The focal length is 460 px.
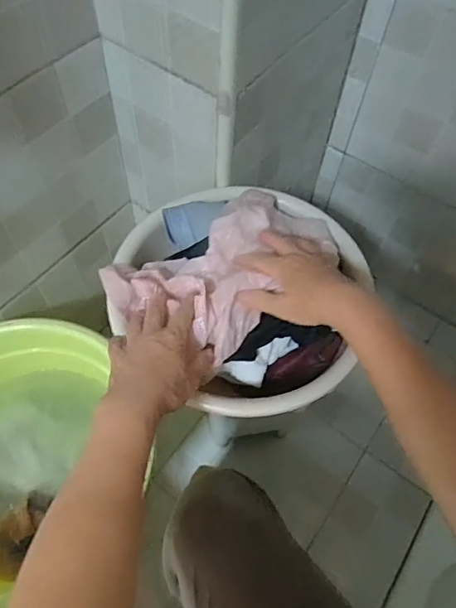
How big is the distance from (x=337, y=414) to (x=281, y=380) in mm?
439

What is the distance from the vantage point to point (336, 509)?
901 mm

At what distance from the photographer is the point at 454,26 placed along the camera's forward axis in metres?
0.67

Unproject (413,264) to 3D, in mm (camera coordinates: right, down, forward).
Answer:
(404, -86, 1011)

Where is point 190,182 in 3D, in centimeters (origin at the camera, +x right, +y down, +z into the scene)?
(-5.7, -18.3, 69.8)

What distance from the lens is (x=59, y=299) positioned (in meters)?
0.82

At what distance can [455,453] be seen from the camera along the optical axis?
1.181ft

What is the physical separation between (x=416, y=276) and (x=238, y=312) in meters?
0.66

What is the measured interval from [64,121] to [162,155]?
144 millimetres

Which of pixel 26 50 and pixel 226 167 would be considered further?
pixel 226 167

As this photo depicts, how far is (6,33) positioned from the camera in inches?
19.60

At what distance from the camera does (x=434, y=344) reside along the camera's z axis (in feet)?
3.52

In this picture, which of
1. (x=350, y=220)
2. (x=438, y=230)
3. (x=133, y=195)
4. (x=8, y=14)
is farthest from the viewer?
(x=350, y=220)

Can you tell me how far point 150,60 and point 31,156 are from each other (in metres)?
0.20

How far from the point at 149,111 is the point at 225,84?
159 mm

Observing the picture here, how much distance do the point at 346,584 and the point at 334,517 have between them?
11.2 centimetres

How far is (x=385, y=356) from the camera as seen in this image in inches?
15.63

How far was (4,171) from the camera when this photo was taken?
0.58 meters

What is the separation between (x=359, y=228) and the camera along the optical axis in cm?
105.0

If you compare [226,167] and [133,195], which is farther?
[133,195]

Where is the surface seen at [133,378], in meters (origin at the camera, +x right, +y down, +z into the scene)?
(-0.083, 0.066, 0.408)

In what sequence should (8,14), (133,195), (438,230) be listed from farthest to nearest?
(438,230), (133,195), (8,14)

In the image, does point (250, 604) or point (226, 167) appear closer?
point (250, 604)
